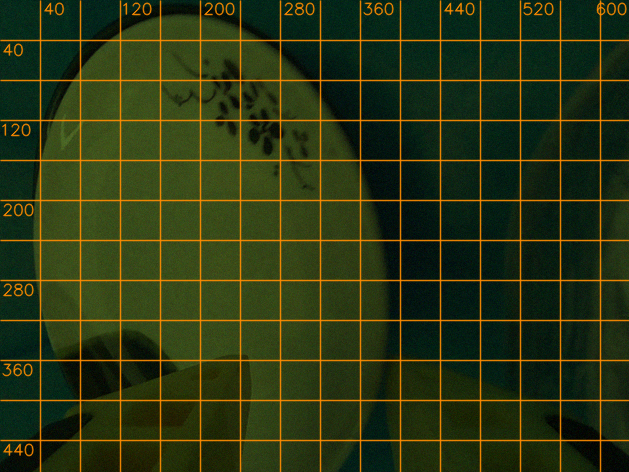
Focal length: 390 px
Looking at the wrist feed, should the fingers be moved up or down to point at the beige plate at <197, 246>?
Up.
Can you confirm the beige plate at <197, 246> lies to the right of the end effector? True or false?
False.
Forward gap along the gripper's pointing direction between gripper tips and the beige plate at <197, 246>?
4.5 centimetres.
